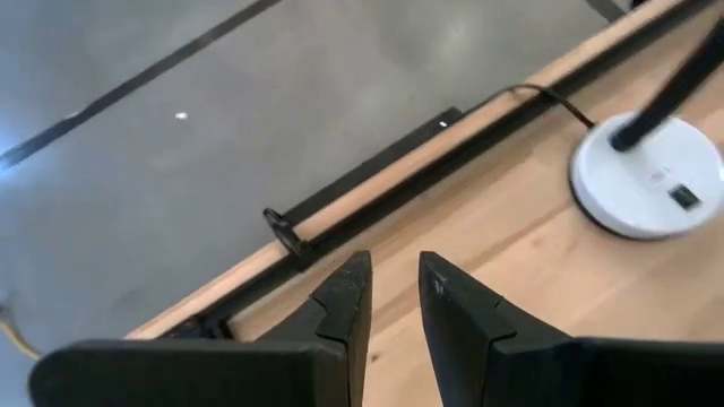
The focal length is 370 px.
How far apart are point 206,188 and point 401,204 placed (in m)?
1.225

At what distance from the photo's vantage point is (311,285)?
1.267ft

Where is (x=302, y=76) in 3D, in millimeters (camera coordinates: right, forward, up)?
(-256, 1510, 538)

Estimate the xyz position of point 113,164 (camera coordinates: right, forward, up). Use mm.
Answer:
(-1051, 1521, 176)

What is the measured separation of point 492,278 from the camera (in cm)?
36.4

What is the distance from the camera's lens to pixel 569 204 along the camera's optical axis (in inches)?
14.69

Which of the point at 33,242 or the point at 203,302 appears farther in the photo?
the point at 33,242

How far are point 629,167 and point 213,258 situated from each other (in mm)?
1302

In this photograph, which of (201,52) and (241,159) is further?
(201,52)

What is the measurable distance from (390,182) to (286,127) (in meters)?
1.148

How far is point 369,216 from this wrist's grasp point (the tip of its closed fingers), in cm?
28.2

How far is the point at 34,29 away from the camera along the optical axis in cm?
181.8

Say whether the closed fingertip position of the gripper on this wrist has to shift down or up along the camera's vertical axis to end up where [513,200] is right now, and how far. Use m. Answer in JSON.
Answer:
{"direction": "up", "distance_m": 0.025}

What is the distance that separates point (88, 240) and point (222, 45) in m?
0.982

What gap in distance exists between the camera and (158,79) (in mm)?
1615

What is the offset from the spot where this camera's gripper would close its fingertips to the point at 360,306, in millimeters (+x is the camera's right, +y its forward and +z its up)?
(-11, -38, 0)

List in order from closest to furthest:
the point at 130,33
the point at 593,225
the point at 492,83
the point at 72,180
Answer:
the point at 593,225
the point at 492,83
the point at 72,180
the point at 130,33

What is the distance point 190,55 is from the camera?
1628mm

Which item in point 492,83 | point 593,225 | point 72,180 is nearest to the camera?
point 593,225

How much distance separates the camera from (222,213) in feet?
4.547

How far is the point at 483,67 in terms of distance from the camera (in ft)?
4.623

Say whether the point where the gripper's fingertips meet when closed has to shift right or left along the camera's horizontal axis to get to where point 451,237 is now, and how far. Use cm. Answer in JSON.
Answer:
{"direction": "right", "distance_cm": 8.0}

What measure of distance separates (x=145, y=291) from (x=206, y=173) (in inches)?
19.32

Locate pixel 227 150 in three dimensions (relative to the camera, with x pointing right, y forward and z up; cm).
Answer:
(-54.5, 146.0, 22.2)

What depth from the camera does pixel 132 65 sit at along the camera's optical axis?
1.662 meters

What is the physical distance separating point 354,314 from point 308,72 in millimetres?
1568

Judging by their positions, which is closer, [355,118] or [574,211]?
[574,211]
